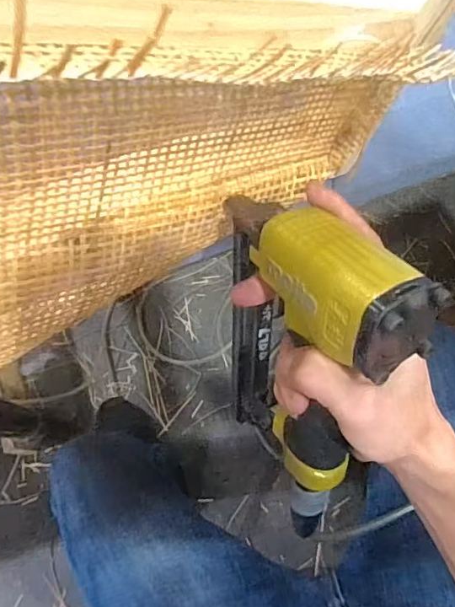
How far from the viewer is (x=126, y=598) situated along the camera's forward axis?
0.528 metres

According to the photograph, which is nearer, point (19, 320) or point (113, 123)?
point (113, 123)

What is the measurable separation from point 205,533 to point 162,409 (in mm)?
594

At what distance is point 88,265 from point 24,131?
0.300 ft

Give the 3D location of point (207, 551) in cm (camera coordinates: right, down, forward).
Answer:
(-1.4, 24.9, 53.9)

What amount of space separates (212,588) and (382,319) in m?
0.419

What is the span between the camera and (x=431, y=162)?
37.9cm

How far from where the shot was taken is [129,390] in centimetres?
115.0

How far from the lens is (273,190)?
33.2cm

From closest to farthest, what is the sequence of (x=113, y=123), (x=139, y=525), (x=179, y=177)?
1. (x=113, y=123)
2. (x=179, y=177)
3. (x=139, y=525)

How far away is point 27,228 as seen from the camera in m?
0.266

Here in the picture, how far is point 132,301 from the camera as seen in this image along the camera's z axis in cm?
122.3

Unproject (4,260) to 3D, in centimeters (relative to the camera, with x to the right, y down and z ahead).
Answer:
(-10.4, -2.1, 27.4)

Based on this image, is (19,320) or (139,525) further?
(139,525)

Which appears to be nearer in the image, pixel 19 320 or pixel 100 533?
pixel 19 320

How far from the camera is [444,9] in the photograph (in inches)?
10.52

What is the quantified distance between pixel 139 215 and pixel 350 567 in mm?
407

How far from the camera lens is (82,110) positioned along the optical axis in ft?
0.731

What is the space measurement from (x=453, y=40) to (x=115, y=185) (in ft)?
1.054

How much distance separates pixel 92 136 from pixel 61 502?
457mm

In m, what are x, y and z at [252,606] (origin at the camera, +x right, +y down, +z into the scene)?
(0.028, 0.288, 0.504)

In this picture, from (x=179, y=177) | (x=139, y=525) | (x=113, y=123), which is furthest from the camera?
(x=139, y=525)

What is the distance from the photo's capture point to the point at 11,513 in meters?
1.110
